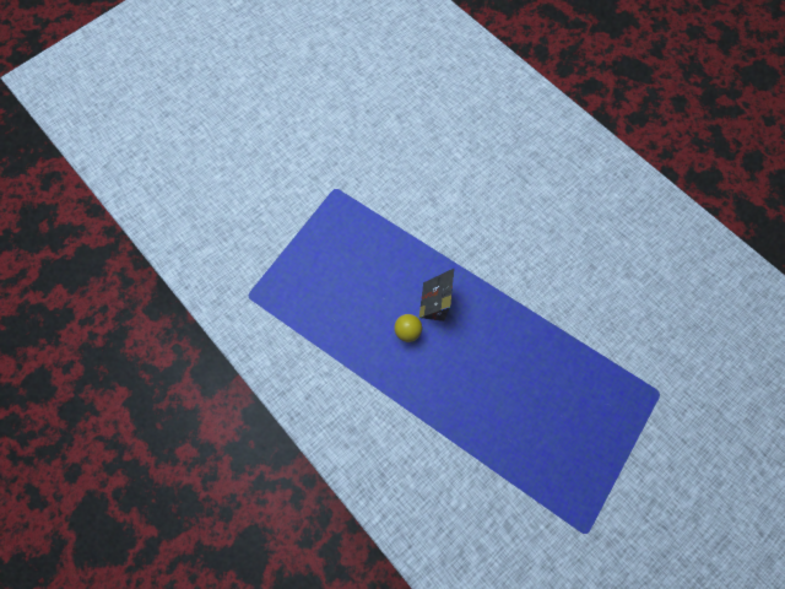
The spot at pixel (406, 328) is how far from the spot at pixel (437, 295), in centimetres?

6.3

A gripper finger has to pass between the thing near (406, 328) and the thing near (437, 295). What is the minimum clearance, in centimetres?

1.0

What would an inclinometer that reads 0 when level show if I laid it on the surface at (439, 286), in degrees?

64

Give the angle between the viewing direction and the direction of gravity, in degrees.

17

